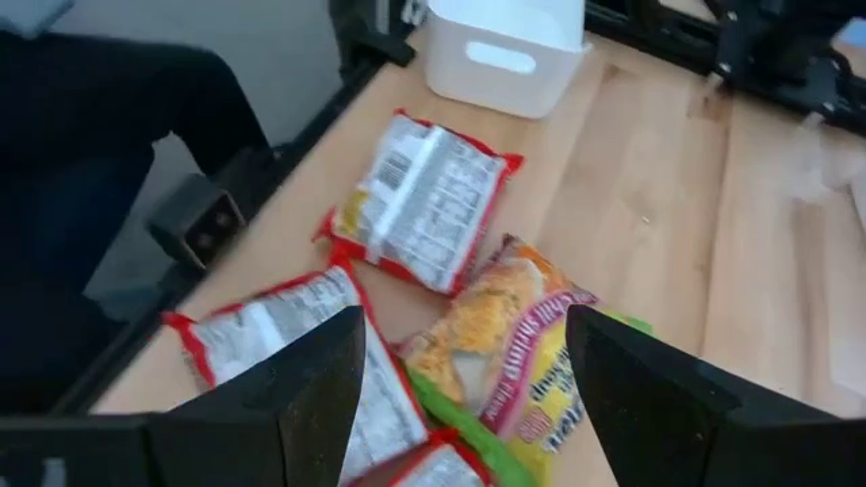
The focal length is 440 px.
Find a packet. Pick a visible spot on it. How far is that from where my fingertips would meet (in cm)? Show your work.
Where the fingertips would meet: pixel (471, 320), depth ~ 10.9 cm
Packet: pixel (407, 225), depth ~ 29.4 cm
Ahead = object depth - fingertip depth = 29.4 - 10.9 = 18.5 cm
Right of the fingertips ~ -2.5 cm
Down from the fingertips ~ -3.2 cm
Straight-line distance = sqrt(ahead**2 + right**2 + down**2) = sqrt(18.5**2 + (-2.5)**2 + (-3.2)**2) = 18.9 cm
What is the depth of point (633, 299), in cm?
32.8
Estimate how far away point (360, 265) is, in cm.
31.5
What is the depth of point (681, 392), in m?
0.066
